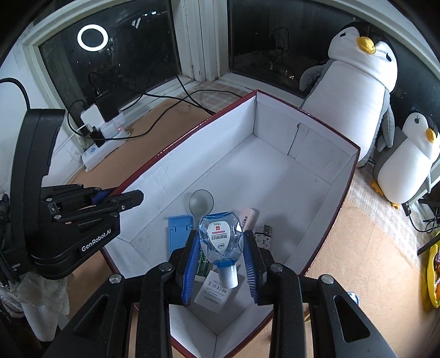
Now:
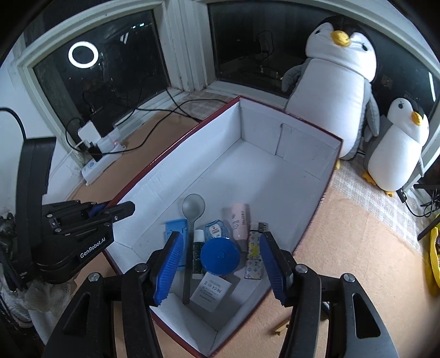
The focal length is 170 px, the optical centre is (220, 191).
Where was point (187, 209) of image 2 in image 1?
[194, 205]
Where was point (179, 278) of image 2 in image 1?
hidden
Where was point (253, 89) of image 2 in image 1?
[267, 84]
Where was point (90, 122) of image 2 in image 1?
[94, 105]
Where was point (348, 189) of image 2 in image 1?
[357, 197]
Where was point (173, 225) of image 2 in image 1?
[177, 221]
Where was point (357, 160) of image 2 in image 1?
[367, 168]
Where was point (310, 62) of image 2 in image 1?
[332, 64]
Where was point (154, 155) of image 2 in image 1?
[159, 144]
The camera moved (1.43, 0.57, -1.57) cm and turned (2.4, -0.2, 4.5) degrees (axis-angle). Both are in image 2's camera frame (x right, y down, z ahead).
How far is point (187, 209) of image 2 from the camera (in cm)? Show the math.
In image 1: (194, 205)
Lens distortion: small
Without the rotation = (194, 205) rotated by (-2.4, 0.2, -4.5) degrees = (196, 214)
Disparity in x = 196 - 187 = 9 px, too small to triangulate
Depth ≈ 26.3 cm
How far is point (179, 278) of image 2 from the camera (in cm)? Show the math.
In image 1: hidden, so can't triangulate
Depth ≈ 21.5 cm
